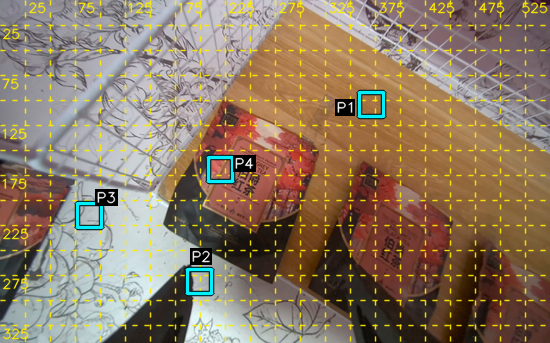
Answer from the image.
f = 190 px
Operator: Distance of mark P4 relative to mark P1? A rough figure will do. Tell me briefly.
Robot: 133 mm
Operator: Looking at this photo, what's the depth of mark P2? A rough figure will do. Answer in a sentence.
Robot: I'd say 130 mm.
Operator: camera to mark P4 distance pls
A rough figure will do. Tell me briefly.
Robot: Around 130 mm.
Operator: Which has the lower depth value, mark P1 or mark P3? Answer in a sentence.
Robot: Mark P3 is the nearer one.
